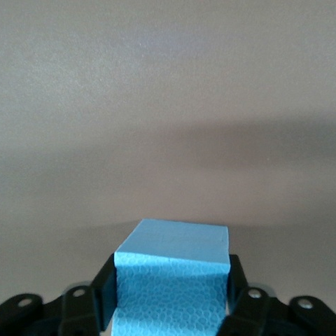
**how far is the hand from the blue block at (x=171, y=287) at the finger tips
Answer in cm. Leave out the unit.**
2.7

